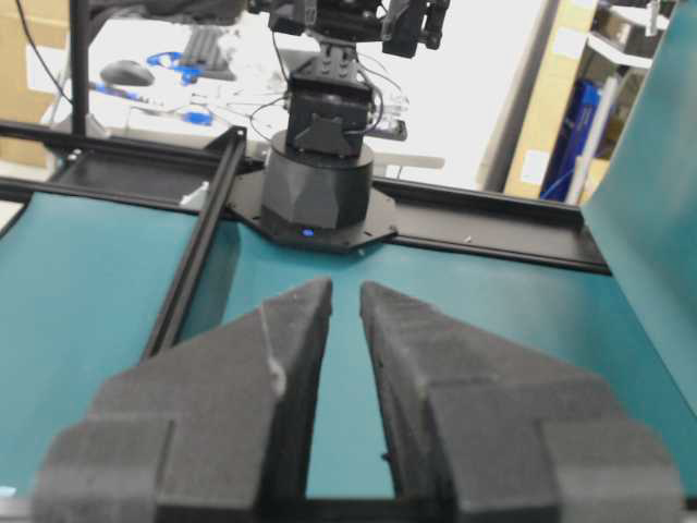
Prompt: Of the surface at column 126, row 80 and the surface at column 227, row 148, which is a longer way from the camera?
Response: surface at column 126, row 80

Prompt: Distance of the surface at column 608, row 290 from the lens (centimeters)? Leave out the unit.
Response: 82.3

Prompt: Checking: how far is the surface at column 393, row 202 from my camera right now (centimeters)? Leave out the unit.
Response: 89.2

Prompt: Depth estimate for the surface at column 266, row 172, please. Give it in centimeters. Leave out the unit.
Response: 80.6

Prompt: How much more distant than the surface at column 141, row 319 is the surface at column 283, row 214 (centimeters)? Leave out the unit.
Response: 15.9

